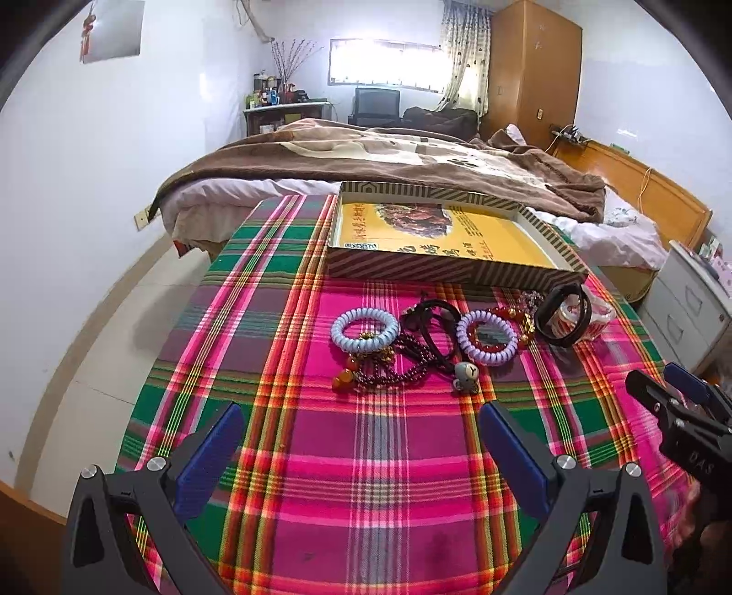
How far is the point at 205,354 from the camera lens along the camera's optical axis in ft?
0.663

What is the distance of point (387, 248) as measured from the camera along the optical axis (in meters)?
0.322

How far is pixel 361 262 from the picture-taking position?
266mm

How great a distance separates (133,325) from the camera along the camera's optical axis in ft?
2.895

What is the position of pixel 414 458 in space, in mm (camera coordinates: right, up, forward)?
(31, -84, 155)

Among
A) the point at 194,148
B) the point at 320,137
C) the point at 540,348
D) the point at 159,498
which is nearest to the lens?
the point at 159,498

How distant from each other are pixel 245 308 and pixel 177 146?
168.4 centimetres

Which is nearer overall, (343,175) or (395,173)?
(343,175)

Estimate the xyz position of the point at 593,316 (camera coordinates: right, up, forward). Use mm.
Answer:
(231, 4, 213)

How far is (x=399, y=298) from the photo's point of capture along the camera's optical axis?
0.864 feet

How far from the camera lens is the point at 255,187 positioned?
603mm

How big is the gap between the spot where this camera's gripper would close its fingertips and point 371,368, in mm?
73

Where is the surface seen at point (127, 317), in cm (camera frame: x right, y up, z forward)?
(-102.8, 1.4, 91.0)

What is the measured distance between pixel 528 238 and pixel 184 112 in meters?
1.899

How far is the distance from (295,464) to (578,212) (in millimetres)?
1168

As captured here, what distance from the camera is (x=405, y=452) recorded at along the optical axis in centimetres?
15.7

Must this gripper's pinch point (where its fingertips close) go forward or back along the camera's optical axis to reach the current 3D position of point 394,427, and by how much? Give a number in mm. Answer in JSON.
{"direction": "forward", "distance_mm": 40}

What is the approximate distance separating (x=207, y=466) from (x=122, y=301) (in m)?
1.426

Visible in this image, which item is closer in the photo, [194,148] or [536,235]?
[536,235]

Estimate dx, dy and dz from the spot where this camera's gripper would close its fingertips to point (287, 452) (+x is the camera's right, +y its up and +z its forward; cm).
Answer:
(-4.5, -4.5, 2.2)

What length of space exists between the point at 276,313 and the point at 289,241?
13.3 centimetres

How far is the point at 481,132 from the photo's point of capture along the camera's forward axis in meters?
2.085

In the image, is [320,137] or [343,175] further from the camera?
[320,137]

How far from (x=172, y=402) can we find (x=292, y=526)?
0.406 feet

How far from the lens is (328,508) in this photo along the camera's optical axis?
0.130 meters

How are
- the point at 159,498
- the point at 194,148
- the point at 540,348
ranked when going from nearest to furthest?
the point at 159,498, the point at 540,348, the point at 194,148

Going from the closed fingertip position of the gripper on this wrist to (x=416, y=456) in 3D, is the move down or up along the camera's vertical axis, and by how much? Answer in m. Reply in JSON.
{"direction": "down", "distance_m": 0.048}
